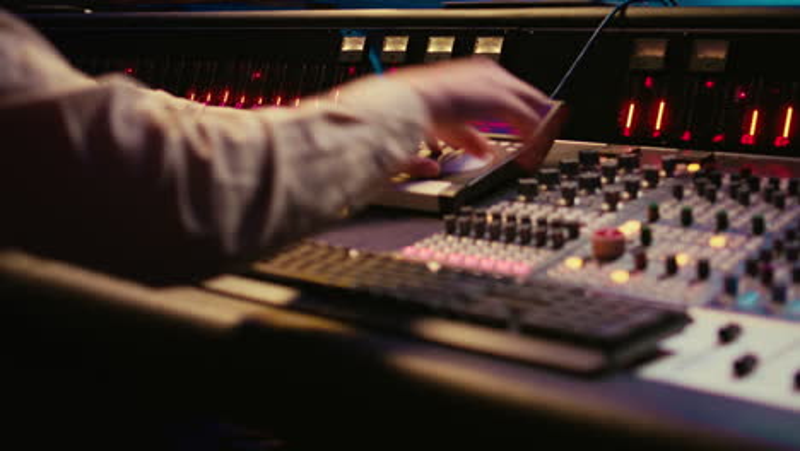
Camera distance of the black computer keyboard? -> 1.166 meters
